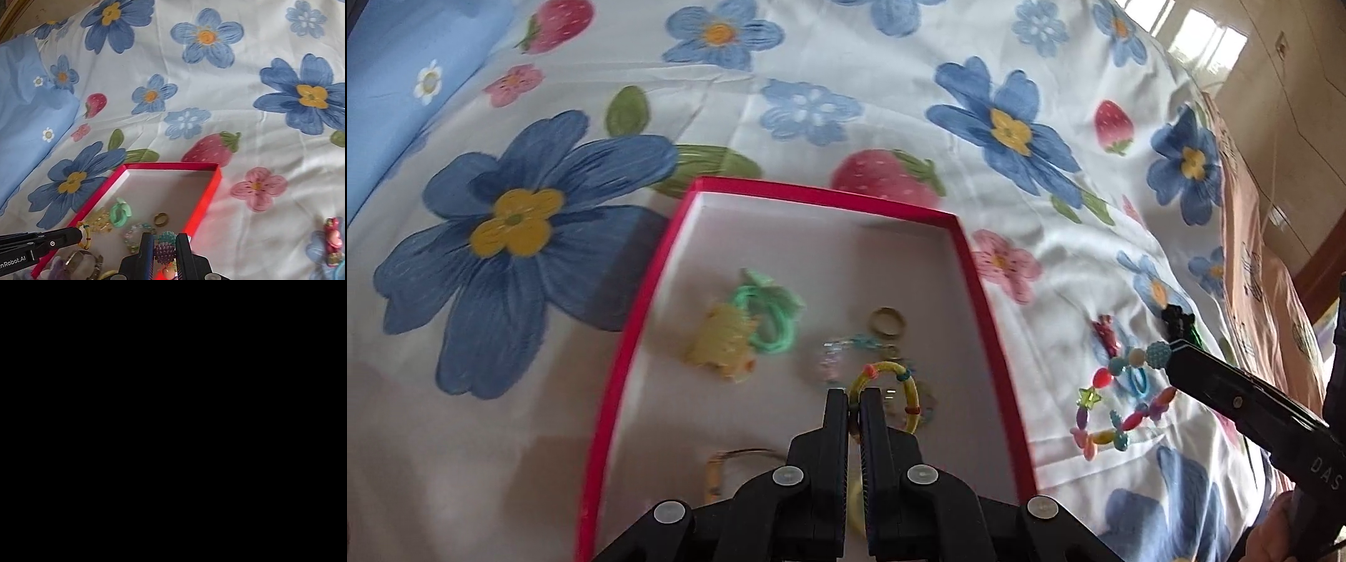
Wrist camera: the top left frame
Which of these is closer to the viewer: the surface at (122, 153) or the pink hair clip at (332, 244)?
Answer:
The pink hair clip at (332, 244) is nearer.
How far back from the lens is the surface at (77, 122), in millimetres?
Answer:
725 millimetres or so.
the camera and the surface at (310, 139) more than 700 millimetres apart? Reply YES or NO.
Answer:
NO.
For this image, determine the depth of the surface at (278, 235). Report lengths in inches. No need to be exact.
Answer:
I'd estimate 8 inches.
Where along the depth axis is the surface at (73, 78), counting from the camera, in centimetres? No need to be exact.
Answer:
Estimated at 73 centimetres.
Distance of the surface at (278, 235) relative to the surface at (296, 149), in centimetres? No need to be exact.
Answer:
It comes to 16 centimetres.
